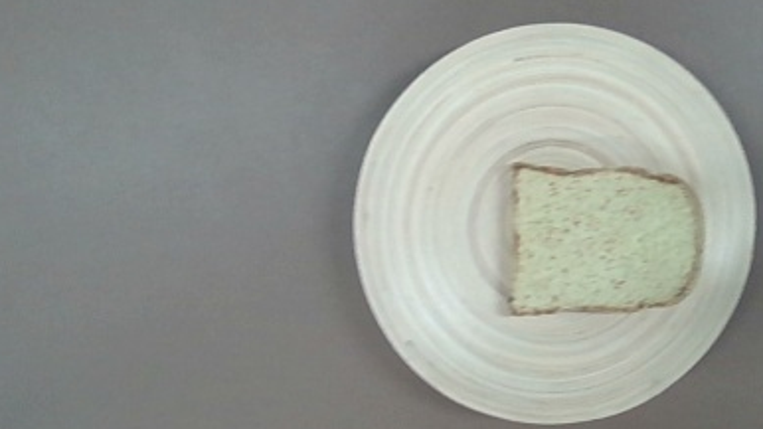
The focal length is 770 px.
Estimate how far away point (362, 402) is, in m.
0.63
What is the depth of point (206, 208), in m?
0.60
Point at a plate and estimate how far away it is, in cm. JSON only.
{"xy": [429, 220], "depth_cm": 59.8}
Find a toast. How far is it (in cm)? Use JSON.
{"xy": [603, 240], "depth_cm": 59.7}
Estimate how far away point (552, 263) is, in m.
0.60
